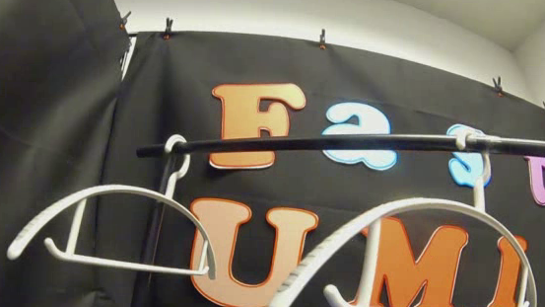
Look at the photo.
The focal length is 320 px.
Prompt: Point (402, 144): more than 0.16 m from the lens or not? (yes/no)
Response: yes

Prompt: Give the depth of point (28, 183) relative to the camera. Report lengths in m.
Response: 0.511 m

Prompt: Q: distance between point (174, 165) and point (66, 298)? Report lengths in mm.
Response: 605 mm

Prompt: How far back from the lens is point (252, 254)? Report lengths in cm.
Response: 77.0 cm

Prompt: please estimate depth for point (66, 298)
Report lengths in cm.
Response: 61.3 cm

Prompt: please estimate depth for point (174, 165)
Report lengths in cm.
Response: 41.3 cm

